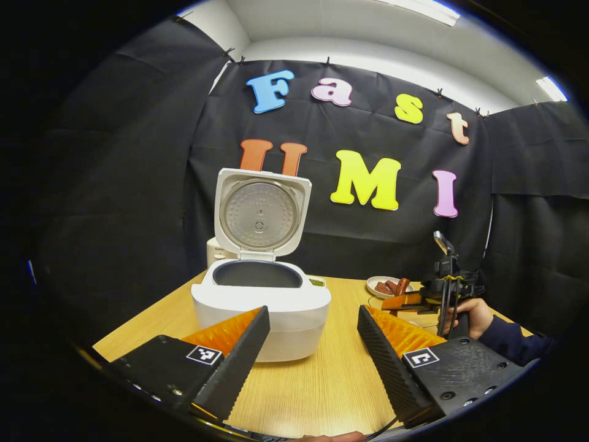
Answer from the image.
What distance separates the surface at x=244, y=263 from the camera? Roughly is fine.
roughly 46 cm
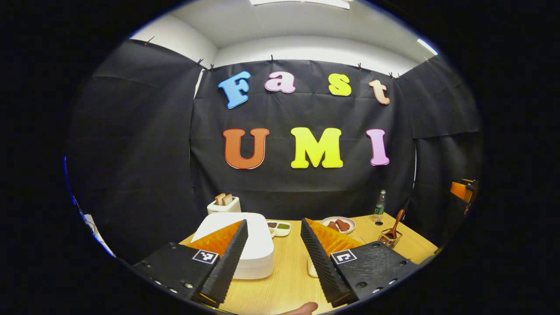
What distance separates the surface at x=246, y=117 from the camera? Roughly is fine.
roughly 91 cm
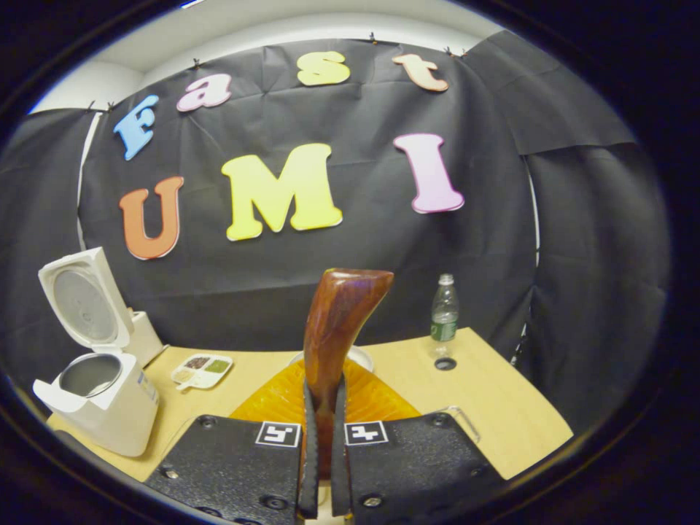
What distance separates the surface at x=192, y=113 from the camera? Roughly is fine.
roughly 53 cm
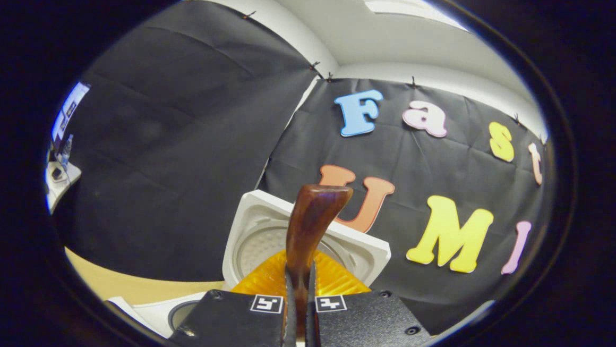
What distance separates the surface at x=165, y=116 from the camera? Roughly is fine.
roughly 45 cm
